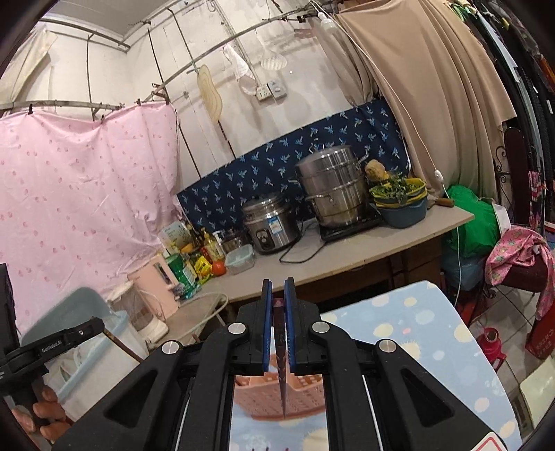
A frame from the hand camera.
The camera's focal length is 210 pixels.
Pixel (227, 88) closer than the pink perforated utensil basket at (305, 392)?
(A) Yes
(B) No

B

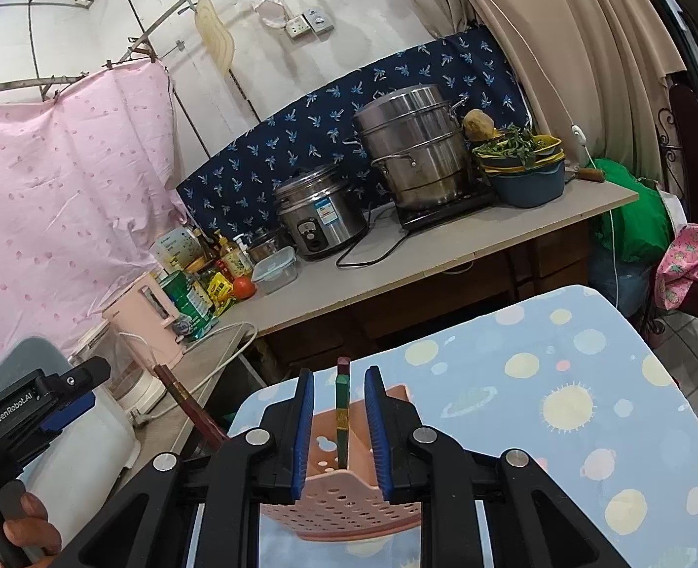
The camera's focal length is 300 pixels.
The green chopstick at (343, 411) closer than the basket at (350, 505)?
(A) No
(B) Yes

B

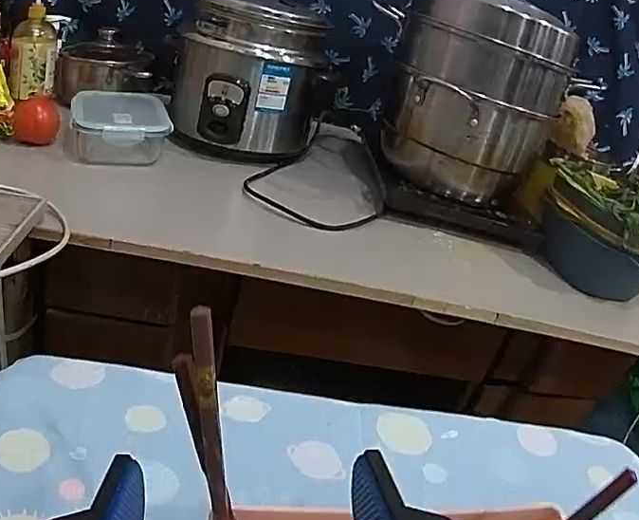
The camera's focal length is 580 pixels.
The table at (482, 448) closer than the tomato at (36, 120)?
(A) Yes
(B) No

A

